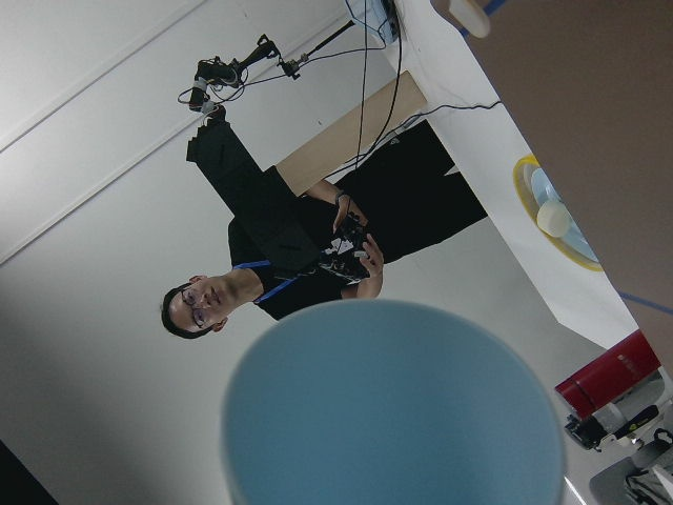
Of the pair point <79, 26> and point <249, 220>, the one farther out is point <79, 26>.
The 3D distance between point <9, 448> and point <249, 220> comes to 2.33 m.
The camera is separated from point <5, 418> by 2.55 m.
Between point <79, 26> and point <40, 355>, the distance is 1.66 m.
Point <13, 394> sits 2.54 m from the camera.
